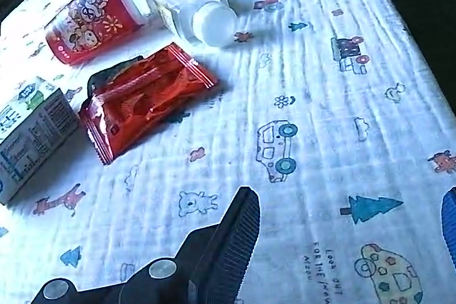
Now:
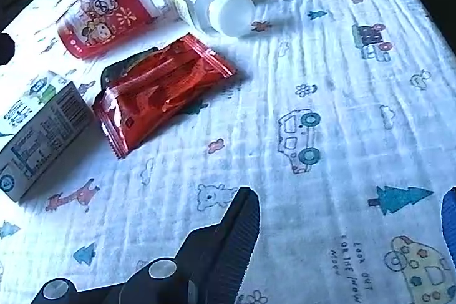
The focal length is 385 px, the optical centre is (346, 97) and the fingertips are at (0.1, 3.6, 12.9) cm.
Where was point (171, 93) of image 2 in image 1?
[155, 102]
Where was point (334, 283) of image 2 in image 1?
[306, 288]
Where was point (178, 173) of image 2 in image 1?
[160, 180]
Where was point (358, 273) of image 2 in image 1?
[330, 278]
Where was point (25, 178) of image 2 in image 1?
[14, 182]
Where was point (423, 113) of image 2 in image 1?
[396, 125]
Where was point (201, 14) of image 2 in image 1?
[185, 23]
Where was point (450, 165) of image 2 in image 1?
[420, 176]
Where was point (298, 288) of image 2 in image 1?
[272, 291]
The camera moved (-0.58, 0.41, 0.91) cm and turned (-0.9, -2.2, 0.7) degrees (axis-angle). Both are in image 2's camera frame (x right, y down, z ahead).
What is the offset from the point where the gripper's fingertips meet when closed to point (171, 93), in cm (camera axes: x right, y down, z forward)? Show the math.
In image 1: (155, 102)
Lens distortion: too large to triangulate
Depth by eye ≈ 27.2 cm
Right of the camera ≈ -13.4 cm
Down from the camera ≈ -0.3 cm
Offset = (right, down, depth) − fingertips = (-13.4, -0.3, 27.2) − (0.1, 3.6, 12.9) = (-13.5, -3.9, 14.3) cm
If I closed now, would that point be between the fingertips? no
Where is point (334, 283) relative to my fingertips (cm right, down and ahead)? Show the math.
In image 1: (306, 288)
Lens distortion: too large to triangulate
Depth by eye ≈ 15.9 cm
Right of the camera ≈ -0.6 cm
Down from the camera ≈ 8.4 cm
Offset = (right, down, depth) − fingertips = (-0.6, 8.4, 15.9) − (0.1, 3.6, 12.9) = (-0.7, 4.8, 3.0) cm
If I closed now, would that point be between the fingertips? no
